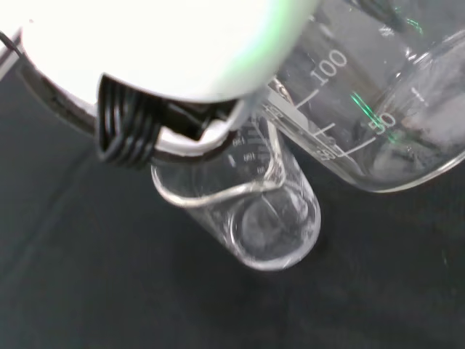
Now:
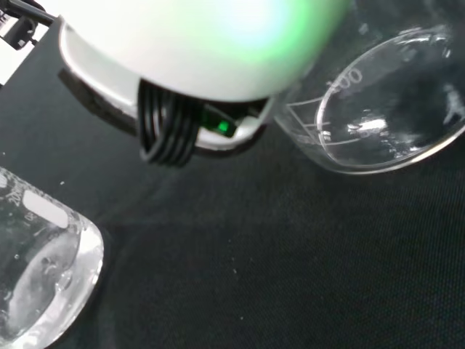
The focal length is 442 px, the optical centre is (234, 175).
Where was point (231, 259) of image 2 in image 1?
[439, 253]
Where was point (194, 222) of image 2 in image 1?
[402, 217]
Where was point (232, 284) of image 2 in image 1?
[443, 270]
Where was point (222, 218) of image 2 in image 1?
[428, 223]
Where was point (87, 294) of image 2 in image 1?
[314, 242]
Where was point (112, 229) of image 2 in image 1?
[319, 197]
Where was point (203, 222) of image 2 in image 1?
[410, 220]
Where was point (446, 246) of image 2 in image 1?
out of view
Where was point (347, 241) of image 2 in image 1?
out of view
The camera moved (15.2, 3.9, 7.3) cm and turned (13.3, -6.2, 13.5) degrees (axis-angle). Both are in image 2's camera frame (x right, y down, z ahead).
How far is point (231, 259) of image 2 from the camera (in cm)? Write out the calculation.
Same point in image 1: (439, 253)
Lens distortion: small
Without the rotation = (439, 253) rotated by (-13.3, 6.2, -13.5) degrees = (542, 309)
Parallax in x = 542 - 231 = 311 px
Pixels from centre = 542 - 234 = 308 px
Depth = (focal length * move right - pixels from centre * move ahead) / parallax = (442 * 15.2 - 308 * 7.3) / 311 = (6718.4 - 2248.4) / 311 = 4470 / 311 = 14.4 cm
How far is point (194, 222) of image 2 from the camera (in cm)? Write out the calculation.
Same point in image 1: (402, 217)
Lens distortion: small
Without the rotation = (402, 217) rotated by (-13.3, 6.2, -13.5) degrees = (486, 278)
Parallax in x = 486 - 194 = 292 px
Pixels from centre = 486 - 234 = 252 px
Depth = (focal length * move right - pixels from centre * move ahead) / parallax = (442 * 15.2 - 252 * 7.3) / 292 = (6718.4 - 1839.6) / 292 = 4878.8 / 292 = 16.7 cm
